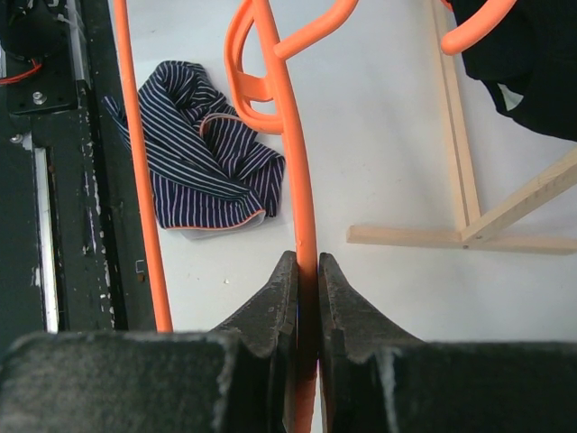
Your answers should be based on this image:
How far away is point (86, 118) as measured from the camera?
1.530 ft

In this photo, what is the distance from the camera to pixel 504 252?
0.436 metres

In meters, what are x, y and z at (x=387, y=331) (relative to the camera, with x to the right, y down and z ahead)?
(0.020, 0.023, 0.077)

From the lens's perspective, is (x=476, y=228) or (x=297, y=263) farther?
(x=476, y=228)

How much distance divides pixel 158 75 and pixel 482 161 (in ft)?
1.318

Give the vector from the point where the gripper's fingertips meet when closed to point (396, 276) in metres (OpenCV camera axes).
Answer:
(0.110, 0.049, 0.269)

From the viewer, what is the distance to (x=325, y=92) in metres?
0.507

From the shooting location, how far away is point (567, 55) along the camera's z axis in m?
0.226

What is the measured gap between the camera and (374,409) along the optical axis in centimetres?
3.4

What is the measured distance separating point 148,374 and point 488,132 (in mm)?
560

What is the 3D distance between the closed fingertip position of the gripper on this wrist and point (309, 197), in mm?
27

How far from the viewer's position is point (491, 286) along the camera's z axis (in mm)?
420

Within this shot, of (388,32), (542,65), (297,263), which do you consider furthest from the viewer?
(388,32)

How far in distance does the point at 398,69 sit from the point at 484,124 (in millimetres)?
140

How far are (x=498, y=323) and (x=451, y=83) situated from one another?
311 mm

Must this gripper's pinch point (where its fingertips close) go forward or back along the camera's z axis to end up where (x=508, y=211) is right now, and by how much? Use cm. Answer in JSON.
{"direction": "forward", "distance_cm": 18.5}

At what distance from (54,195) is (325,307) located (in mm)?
426

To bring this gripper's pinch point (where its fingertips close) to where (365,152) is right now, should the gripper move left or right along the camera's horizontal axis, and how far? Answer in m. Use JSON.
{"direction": "right", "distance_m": 0.087}

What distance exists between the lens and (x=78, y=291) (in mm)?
393

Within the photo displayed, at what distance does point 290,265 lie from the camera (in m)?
0.124

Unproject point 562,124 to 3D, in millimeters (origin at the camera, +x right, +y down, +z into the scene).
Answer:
(207, -70, 278)

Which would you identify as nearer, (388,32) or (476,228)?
(476,228)

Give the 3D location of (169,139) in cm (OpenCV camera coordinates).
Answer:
(-12.5, -8.2, 42.0)

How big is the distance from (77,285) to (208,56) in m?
0.320

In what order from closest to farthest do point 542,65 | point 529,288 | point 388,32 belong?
1. point 542,65
2. point 529,288
3. point 388,32

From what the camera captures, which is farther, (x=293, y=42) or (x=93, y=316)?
(x=93, y=316)

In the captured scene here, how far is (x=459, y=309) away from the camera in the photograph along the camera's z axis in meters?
0.408
